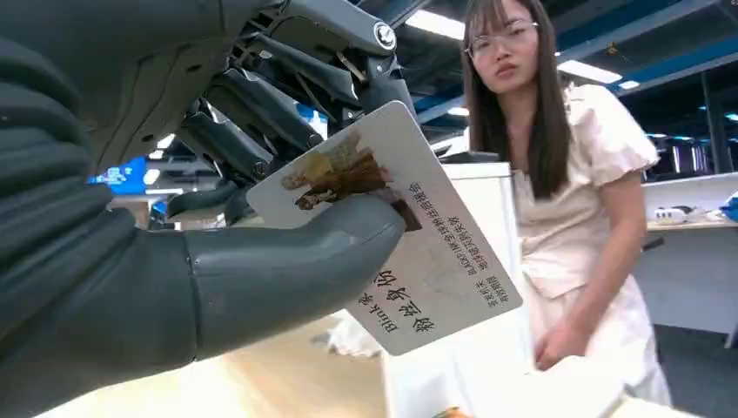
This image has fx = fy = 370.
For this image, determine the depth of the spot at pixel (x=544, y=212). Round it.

67 cm

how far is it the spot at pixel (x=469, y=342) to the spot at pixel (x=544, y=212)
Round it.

40 cm

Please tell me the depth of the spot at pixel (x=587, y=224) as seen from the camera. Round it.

66 cm

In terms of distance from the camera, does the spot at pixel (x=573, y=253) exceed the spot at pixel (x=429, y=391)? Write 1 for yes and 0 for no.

1

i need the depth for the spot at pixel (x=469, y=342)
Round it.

36 cm

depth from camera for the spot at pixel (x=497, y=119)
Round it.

70 cm

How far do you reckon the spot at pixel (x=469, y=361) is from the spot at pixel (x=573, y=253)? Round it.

42 cm

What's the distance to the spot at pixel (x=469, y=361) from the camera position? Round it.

35 cm

